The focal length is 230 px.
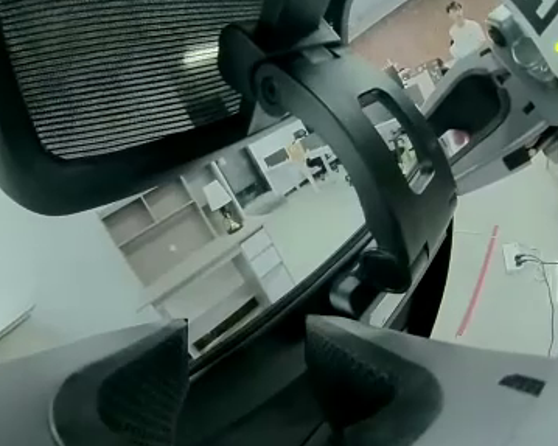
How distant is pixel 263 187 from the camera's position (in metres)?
5.233

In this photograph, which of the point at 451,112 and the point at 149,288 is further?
the point at 149,288

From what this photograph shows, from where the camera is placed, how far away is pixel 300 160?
4044mm

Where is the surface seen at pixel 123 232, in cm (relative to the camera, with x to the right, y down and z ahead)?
(-104.8, 7.5, 138.7)

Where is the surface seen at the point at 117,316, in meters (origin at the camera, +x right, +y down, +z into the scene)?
(-1.095, 0.667, 1.346)

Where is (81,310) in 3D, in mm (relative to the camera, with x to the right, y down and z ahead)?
(-1312, 619, 1224)

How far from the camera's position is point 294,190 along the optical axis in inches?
210.70

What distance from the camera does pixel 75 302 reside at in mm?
1207

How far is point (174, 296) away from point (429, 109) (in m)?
1.335

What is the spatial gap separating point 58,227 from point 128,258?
531mm

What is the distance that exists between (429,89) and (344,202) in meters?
1.698

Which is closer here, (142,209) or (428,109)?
(428,109)

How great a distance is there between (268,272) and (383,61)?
5548 millimetres

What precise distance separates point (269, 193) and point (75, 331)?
4471 mm

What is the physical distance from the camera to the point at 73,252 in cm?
121.6

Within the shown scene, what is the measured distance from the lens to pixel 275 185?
205.94 inches

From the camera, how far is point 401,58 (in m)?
4.195

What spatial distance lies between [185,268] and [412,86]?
272.2 cm

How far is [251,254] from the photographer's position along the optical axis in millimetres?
1501

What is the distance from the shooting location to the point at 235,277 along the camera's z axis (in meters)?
1.777

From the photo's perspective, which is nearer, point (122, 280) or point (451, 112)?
point (451, 112)
